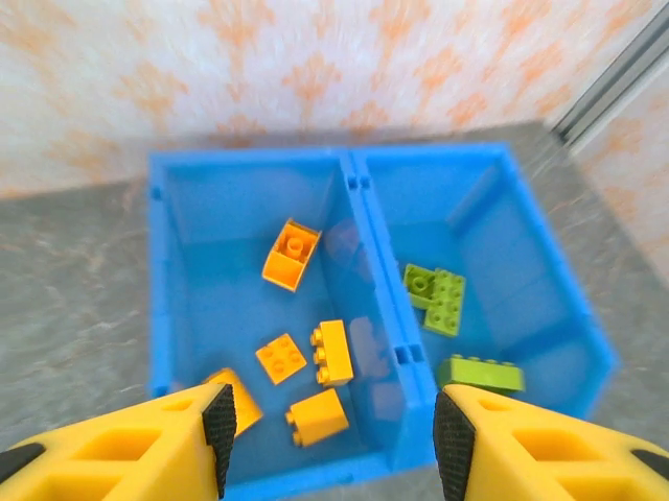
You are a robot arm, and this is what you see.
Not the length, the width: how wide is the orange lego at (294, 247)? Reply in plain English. For the orange lego at (294, 247), the width is 3.3cm.
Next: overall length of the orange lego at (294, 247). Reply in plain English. The object referred to as the orange lego at (294, 247) is roughly 5.6cm long.
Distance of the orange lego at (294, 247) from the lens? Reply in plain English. The orange lego at (294, 247) sits 36.5cm from the camera.
